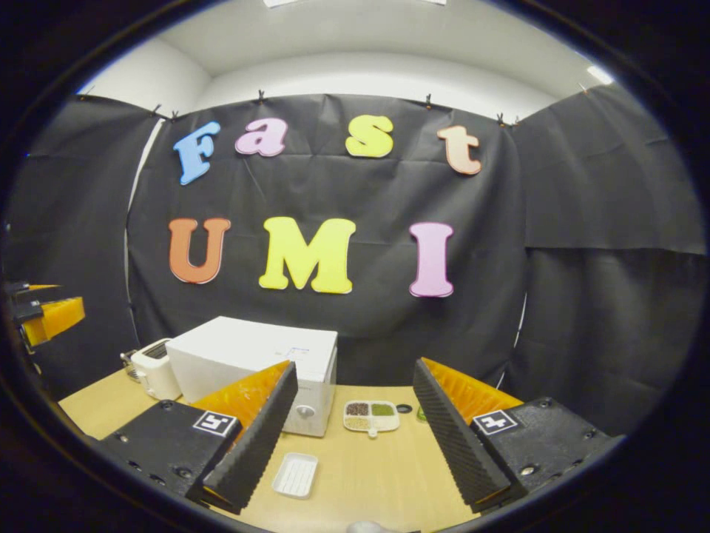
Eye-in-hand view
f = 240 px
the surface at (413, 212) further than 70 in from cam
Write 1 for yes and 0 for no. 0
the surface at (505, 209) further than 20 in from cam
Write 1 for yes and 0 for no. 1
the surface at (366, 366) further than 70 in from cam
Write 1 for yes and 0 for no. 0
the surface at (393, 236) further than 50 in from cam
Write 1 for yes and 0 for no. 0
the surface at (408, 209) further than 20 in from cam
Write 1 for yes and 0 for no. 1
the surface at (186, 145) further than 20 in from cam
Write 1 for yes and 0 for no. 1
